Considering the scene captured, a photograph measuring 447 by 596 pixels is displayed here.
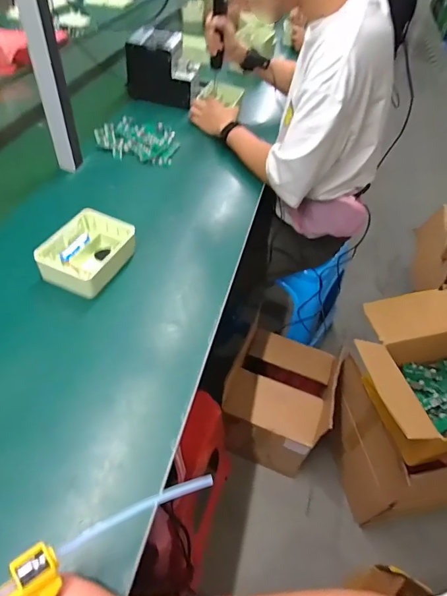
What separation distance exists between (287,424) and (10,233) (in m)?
0.802

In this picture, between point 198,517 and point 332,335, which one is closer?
point 198,517

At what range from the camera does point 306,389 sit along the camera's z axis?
3.637ft

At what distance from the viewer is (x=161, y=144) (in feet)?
3.048

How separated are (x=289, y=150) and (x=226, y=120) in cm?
28.3

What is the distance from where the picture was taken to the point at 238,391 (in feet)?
3.357

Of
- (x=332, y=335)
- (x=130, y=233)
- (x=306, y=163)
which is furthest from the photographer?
(x=332, y=335)

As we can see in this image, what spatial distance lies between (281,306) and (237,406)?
62.0cm

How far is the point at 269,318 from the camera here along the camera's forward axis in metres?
1.534

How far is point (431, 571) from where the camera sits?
1.015 m

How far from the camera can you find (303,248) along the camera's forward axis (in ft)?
3.438

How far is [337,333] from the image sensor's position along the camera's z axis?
156.1 centimetres

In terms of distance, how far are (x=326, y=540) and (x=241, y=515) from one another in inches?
10.64

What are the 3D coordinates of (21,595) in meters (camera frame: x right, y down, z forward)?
(-0.154, 0.227, 0.291)

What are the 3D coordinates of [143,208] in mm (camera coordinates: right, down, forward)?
(-176, -197, 838)

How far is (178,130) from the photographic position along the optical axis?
0.995 m

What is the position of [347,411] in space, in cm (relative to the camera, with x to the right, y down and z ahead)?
(35.6, 32.6, 109.1)

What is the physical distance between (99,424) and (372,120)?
33.29 inches

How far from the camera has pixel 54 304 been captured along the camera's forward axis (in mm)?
743

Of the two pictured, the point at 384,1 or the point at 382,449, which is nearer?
the point at 384,1

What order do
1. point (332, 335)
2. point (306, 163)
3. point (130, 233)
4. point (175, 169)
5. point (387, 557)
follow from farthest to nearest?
point (332, 335), point (387, 557), point (175, 169), point (306, 163), point (130, 233)

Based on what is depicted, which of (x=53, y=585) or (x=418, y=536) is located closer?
(x=53, y=585)

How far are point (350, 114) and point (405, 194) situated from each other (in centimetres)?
153.5
